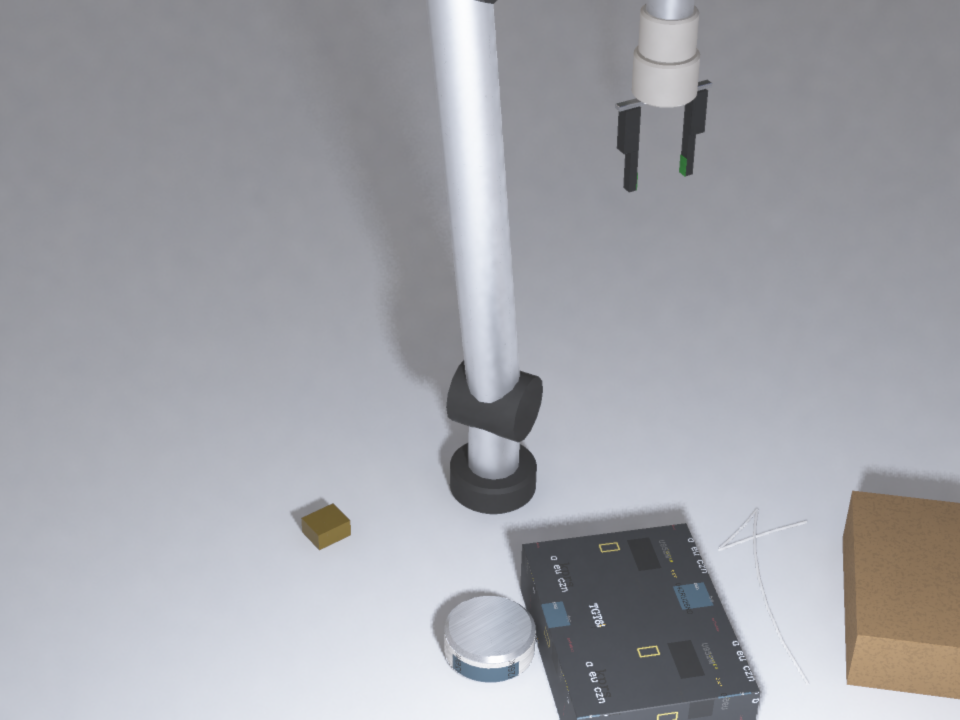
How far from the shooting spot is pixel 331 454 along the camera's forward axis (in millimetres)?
1727

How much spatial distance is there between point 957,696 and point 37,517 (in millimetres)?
922

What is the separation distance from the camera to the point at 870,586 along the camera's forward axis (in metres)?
1.485

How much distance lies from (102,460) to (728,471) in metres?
0.672

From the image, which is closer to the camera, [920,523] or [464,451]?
[920,523]

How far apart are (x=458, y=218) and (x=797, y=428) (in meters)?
0.555

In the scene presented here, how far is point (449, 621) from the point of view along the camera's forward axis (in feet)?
4.873

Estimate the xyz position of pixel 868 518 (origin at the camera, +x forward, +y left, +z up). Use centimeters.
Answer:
(155.9, -37.9, -15.5)

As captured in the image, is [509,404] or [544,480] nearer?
[509,404]

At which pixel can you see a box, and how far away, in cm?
[634, 629], 144.4 cm

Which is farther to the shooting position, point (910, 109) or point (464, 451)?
point (910, 109)

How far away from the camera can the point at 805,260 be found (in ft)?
6.705

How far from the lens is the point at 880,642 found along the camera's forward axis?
4.712 feet

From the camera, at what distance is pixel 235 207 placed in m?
2.128

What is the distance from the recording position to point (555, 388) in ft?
5.987

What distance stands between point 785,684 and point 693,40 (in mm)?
729

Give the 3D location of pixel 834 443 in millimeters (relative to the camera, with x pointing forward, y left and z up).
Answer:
(1753, -389, -92)

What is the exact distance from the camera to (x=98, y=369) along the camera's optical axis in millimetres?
1842
